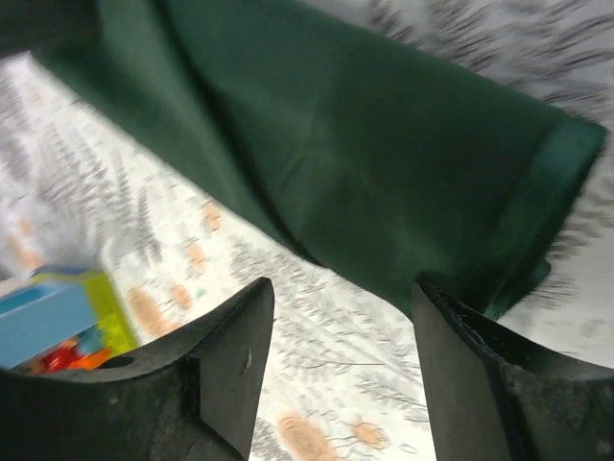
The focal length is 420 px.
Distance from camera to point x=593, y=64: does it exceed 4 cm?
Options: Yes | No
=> Yes
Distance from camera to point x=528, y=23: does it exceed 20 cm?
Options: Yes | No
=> No
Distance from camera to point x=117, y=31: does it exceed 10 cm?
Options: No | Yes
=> Yes
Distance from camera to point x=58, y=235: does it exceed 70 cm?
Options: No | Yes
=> No
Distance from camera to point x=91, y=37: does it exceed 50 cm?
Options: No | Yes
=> No
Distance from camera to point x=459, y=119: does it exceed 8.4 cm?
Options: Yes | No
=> Yes
